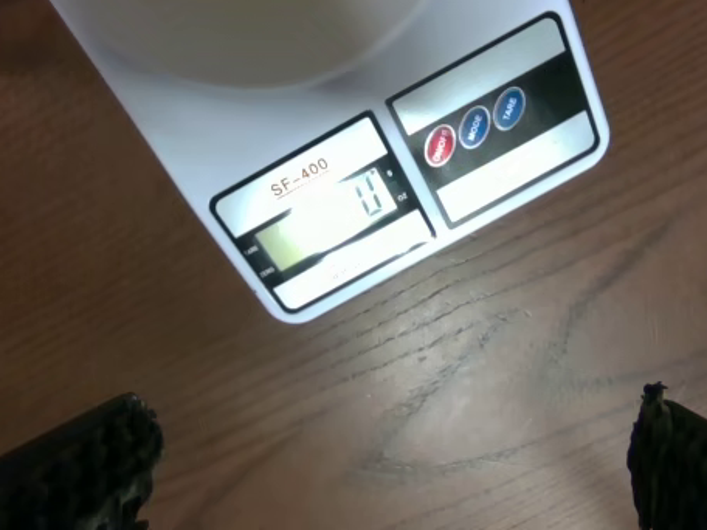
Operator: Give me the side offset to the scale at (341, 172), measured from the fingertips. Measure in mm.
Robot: left 20
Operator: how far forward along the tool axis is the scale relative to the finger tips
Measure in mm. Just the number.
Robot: 106
